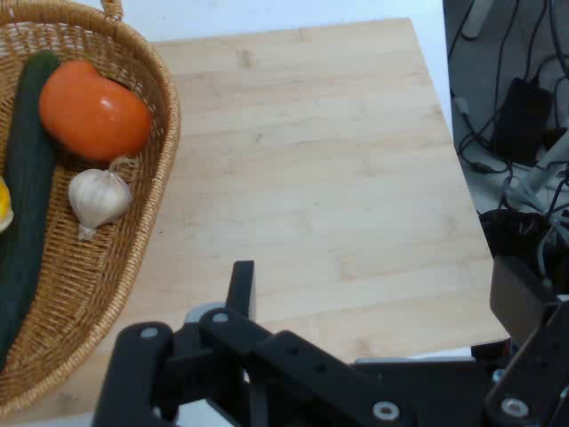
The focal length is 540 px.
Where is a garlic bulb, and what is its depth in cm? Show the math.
Position in the image: (100, 196)
Opposite edges: (93, 169), (106, 222)
Size in pixels = √((106 − 93)² + (222 − 169)²) = 55 px
True size ≈ 4.5 cm
Distance = focal length × true size / size in pixels = 540 × 4.5 / 55 = 44.2 cm
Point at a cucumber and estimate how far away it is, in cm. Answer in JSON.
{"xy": [30, 155], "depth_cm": 44.7}
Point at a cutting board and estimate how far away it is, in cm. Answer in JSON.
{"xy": [316, 171], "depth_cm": 51.6}
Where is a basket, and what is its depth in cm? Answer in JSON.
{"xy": [87, 277], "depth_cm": 45.2}
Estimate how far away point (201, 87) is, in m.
0.548
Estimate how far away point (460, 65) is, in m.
1.379
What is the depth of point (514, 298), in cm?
16.5
